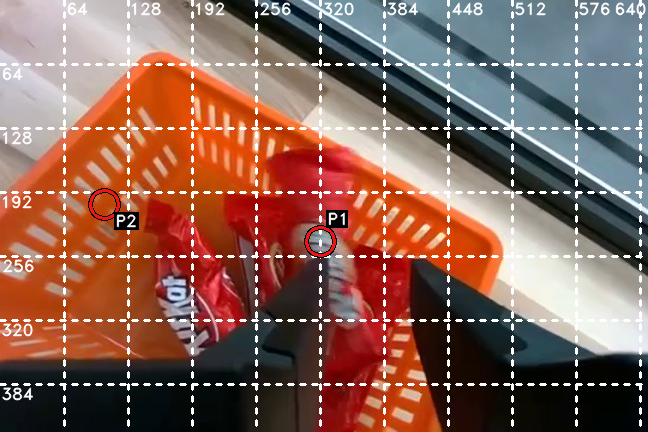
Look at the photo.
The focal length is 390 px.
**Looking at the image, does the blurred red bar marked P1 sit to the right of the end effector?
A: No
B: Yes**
A

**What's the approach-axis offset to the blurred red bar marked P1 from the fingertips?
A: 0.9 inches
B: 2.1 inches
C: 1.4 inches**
C

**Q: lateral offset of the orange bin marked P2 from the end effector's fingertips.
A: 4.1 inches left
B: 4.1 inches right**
A

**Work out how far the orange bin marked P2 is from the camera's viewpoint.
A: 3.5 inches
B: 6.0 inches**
B

